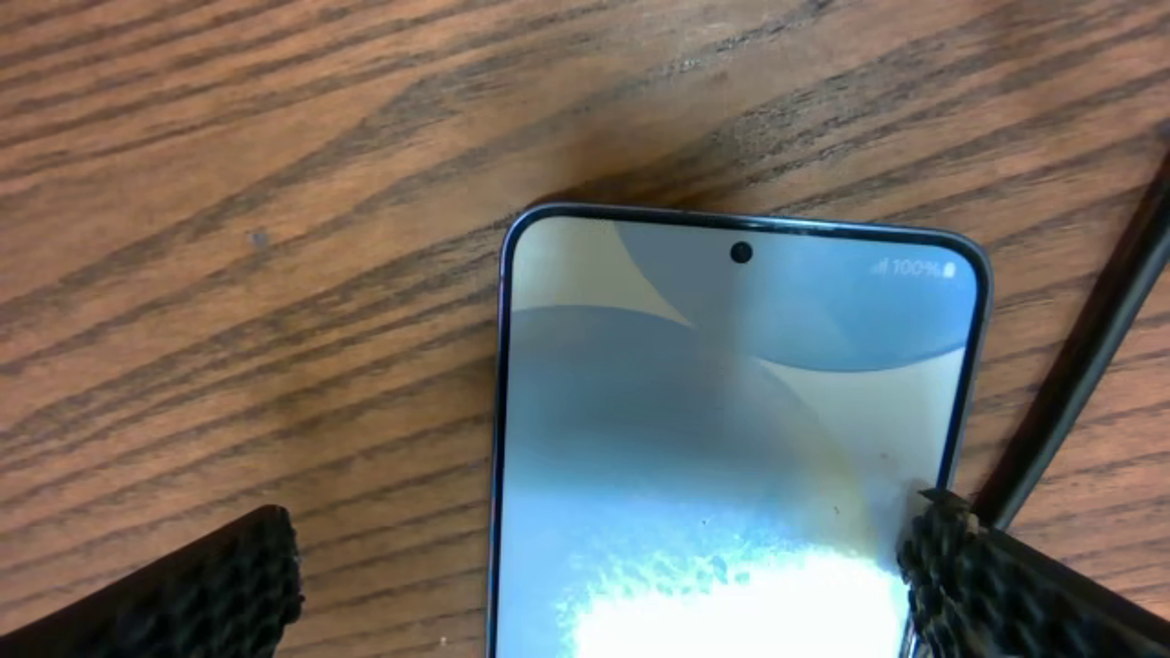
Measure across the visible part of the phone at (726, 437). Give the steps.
True size ≈ 7.9 cm
Endpoints: (496, 429), (957, 447)
Size in the image = √((957 - 496)² + (447 - 429)²) = 461 px
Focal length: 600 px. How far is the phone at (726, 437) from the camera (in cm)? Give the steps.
Depth = focal length · true size / size in the image = 600 · 7.9 / 461 = 10.3 cm
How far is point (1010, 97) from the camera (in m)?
0.090
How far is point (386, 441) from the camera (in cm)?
11.4
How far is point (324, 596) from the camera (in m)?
0.124
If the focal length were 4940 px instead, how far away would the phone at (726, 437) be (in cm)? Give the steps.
Depth = focal length · true size / size in the image = 4940 · 7.9 / 461 = 84.7 cm
